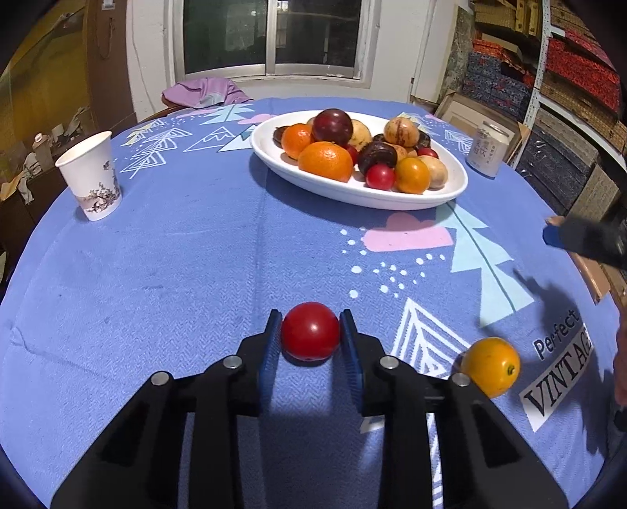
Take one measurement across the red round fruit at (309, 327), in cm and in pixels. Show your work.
True size ≈ 3.0 cm
Opposite edges: (308, 362), (311, 301)
Size in pixels = √((311 − 308)² + (362 − 301)²) = 61 px
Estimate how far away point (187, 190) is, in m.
0.22
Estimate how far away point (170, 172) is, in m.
0.25
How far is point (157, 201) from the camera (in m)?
0.21
